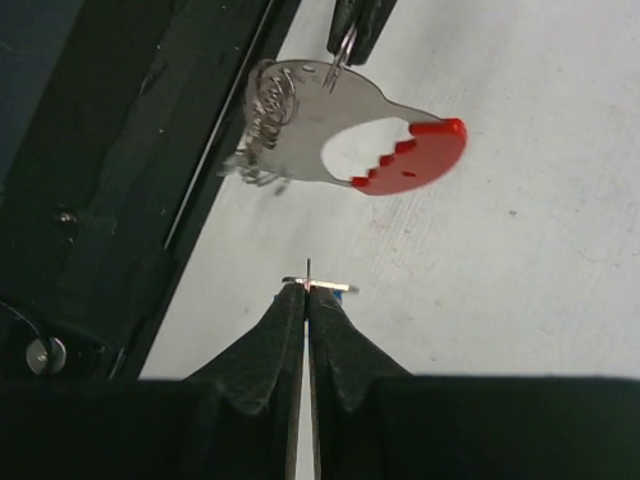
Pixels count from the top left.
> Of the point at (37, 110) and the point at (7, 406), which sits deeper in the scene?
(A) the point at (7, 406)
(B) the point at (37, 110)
B
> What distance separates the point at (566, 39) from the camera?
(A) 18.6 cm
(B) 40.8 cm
B
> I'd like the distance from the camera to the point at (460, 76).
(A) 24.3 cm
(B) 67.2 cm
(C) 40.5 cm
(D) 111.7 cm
C
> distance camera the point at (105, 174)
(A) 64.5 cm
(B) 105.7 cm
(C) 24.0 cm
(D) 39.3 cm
D
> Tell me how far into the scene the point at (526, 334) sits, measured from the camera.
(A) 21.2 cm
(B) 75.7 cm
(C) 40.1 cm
C
